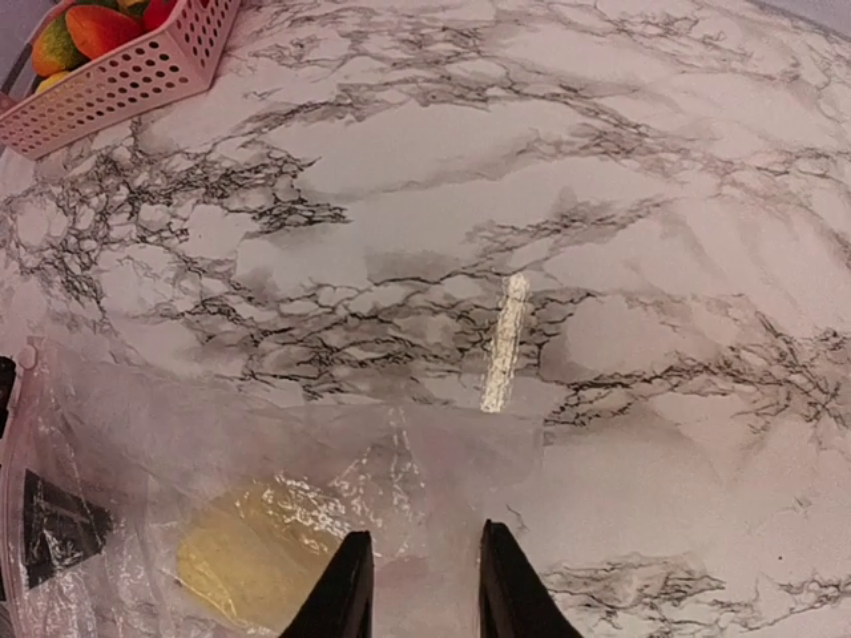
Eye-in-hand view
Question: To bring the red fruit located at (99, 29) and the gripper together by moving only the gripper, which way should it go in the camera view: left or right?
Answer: Left.

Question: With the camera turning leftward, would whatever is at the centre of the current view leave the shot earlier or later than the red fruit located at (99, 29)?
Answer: Earlier.

